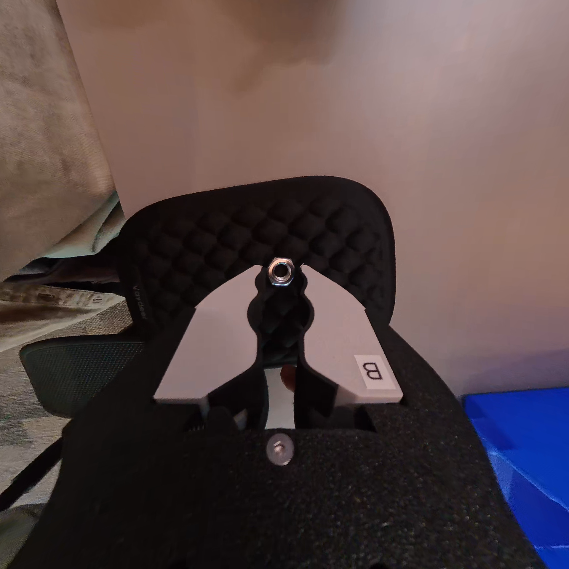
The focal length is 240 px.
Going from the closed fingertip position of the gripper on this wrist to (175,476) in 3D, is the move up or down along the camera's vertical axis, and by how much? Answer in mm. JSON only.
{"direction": "down", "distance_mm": 46}

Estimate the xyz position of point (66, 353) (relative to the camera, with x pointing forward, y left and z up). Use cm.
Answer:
(24.4, 22.3, -7.1)

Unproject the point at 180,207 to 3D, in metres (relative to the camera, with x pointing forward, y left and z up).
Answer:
(0.143, 0.063, 0.046)

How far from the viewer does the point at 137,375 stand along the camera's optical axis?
0.069m

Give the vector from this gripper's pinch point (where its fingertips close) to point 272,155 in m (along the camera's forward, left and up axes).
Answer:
(0.006, 0.006, 0.072)

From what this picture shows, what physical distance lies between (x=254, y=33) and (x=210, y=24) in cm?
2.5

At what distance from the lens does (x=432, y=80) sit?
135mm

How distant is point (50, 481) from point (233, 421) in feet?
6.513

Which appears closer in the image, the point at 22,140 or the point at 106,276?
the point at 22,140

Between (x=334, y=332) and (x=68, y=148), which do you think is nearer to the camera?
(x=334, y=332)

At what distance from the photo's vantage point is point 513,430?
152 mm

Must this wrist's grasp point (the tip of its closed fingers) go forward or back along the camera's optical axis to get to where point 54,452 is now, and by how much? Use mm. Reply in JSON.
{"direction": "forward", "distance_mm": 292}

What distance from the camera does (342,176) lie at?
15.2cm

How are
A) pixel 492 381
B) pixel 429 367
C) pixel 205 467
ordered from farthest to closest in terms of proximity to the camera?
pixel 492 381 → pixel 429 367 → pixel 205 467

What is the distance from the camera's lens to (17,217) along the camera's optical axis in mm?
156

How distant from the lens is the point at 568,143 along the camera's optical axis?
140 mm

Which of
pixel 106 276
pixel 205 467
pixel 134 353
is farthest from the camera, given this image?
pixel 106 276

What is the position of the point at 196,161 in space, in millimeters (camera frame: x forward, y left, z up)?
(153, 56, 79)

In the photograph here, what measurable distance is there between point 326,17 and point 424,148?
0.294 feet

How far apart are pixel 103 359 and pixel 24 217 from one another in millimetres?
146

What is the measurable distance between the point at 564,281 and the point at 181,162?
26.9cm

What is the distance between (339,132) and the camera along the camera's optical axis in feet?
0.476

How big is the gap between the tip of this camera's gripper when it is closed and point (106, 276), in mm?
290

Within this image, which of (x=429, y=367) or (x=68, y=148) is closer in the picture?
(x=429, y=367)

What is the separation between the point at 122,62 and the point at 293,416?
0.272 metres

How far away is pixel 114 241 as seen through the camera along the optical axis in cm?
26.1

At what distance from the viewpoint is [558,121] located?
0.452ft
